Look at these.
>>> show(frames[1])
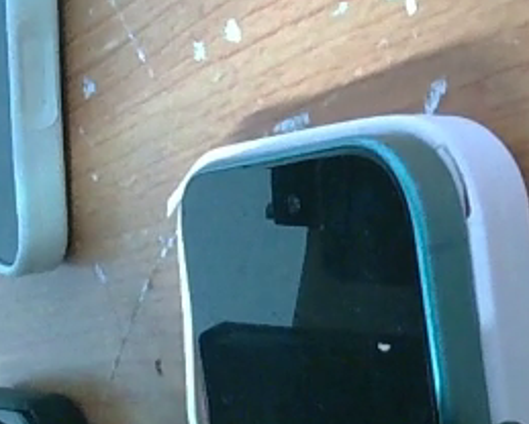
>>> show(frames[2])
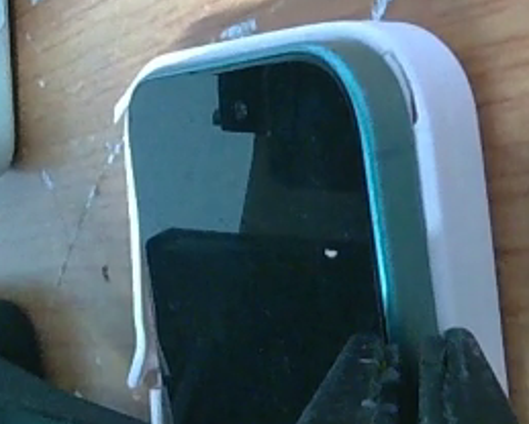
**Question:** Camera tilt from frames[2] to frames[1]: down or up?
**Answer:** Up

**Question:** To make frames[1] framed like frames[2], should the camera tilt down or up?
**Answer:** Down

